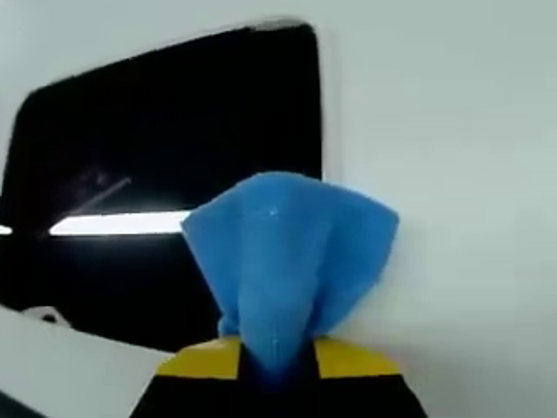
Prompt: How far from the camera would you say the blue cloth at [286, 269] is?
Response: Estimated at 0.099 m.

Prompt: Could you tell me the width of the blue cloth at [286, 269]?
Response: Roughly 0.057 m.

